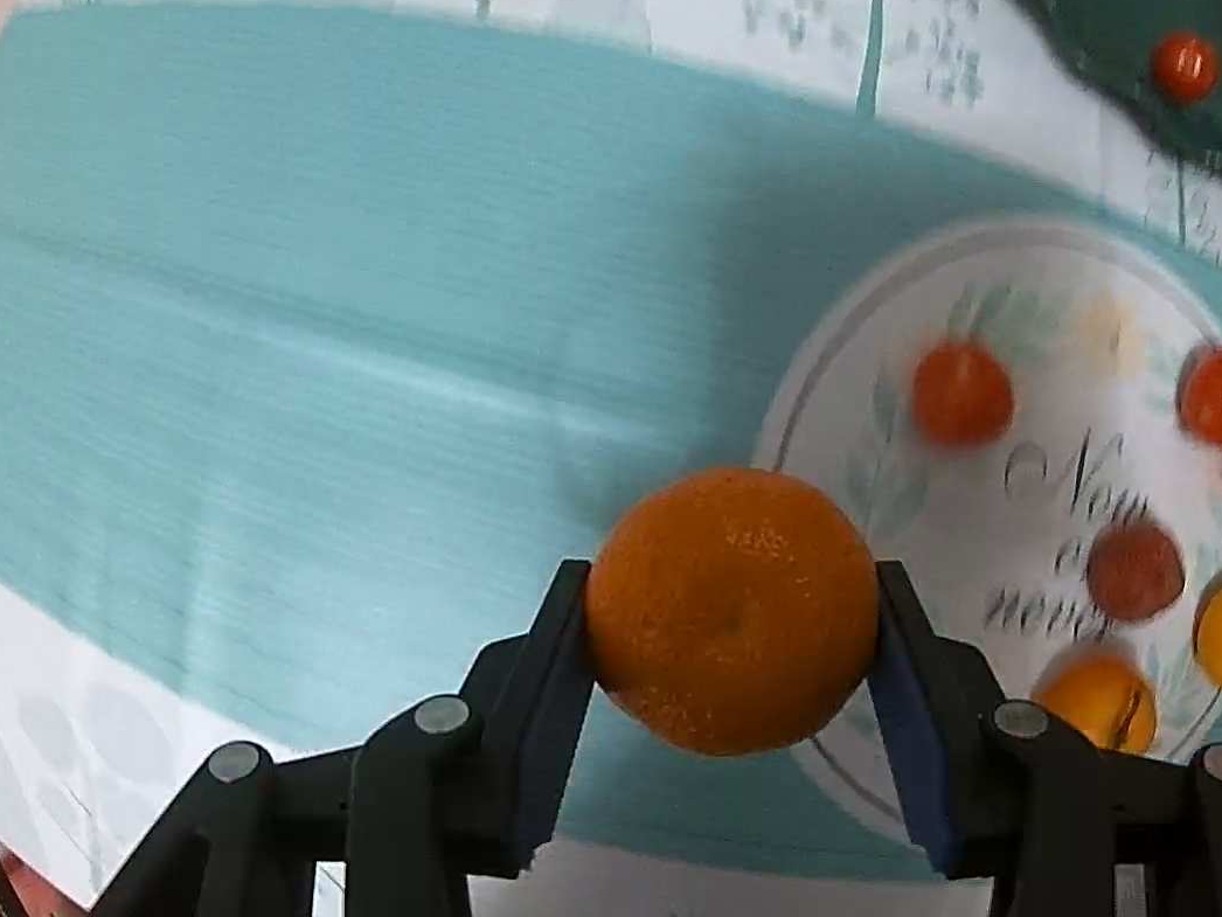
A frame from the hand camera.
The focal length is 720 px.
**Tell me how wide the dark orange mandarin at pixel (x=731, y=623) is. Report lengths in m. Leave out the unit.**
0.04

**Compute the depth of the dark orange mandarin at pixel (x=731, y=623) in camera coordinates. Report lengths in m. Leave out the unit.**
0.09

